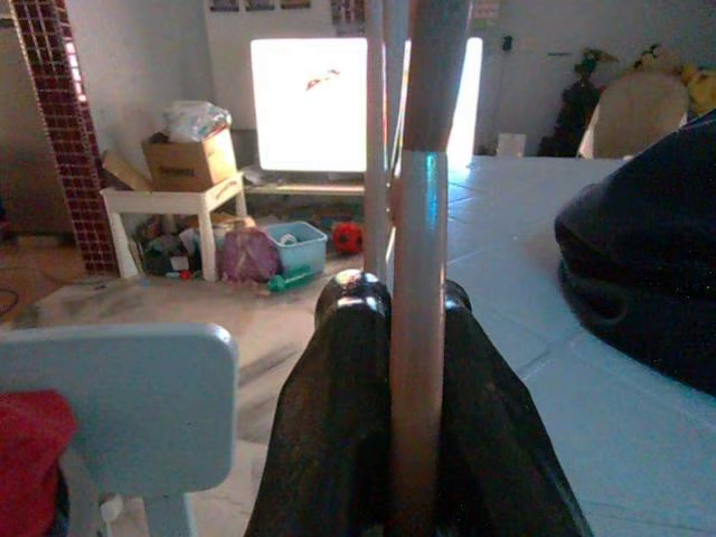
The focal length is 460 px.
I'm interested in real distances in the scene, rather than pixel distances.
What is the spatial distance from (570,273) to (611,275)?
0.027 meters

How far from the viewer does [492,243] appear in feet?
1.078

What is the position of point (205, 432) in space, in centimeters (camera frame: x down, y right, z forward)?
(15.6, -15.0, 43.2)

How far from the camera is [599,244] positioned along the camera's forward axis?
0.255 m

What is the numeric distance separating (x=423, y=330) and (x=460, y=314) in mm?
16

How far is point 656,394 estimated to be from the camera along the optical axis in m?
0.188

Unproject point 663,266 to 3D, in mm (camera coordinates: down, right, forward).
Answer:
(-1, 150, 224)

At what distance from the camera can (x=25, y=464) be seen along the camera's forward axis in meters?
0.330

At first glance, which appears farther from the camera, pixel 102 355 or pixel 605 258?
pixel 102 355

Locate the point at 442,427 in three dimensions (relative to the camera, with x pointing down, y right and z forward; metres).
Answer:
(0.022, 0.011, 0.062)

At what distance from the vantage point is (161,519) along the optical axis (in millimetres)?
457

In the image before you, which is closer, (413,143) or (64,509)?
(413,143)

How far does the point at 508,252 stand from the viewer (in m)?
0.312

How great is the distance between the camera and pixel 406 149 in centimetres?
6.5

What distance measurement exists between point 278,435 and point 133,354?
397mm

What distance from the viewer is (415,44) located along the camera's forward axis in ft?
0.199

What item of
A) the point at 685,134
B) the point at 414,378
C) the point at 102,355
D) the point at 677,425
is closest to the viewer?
the point at 414,378

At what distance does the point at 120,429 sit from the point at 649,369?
429mm

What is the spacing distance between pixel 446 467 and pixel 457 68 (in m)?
0.054

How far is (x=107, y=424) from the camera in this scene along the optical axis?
1.369 feet

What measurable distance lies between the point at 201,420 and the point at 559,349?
343mm

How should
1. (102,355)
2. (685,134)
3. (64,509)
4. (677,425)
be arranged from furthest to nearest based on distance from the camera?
(102,355) → (64,509) → (685,134) → (677,425)

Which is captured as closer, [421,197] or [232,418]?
[421,197]
